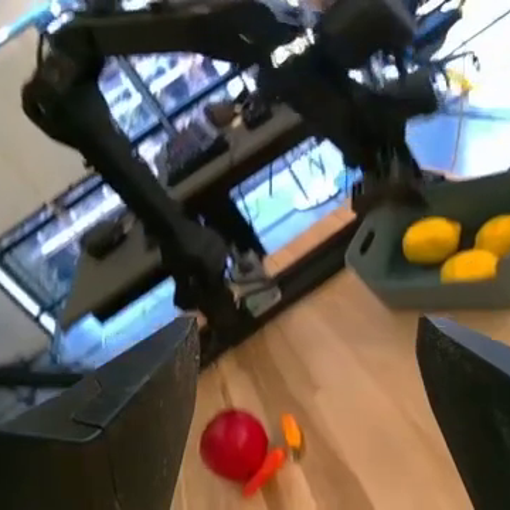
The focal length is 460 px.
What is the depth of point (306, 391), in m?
0.515
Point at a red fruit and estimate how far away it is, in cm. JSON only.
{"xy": [234, 438], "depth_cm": 44.7}
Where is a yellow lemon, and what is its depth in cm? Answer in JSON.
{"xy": [471, 267], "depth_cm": 45.4}
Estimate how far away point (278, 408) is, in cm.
51.7
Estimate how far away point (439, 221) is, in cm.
55.2
